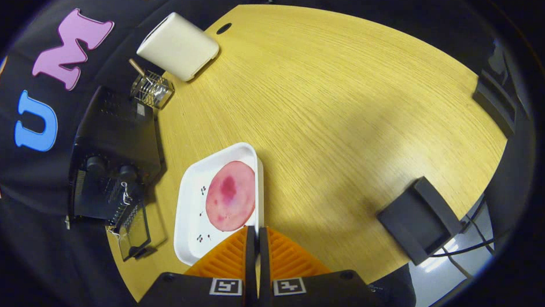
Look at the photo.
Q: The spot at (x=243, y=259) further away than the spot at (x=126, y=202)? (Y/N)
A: N
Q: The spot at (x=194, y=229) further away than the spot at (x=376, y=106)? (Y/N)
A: Y
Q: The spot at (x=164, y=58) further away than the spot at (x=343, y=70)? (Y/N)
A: Y
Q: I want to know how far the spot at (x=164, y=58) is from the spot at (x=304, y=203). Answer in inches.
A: approximately 15.4 inches
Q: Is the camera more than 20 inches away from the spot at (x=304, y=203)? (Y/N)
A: N
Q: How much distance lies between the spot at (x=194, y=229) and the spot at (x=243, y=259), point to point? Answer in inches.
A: approximately 6.2 inches
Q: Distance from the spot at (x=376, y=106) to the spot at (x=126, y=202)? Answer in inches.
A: approximately 18.7 inches
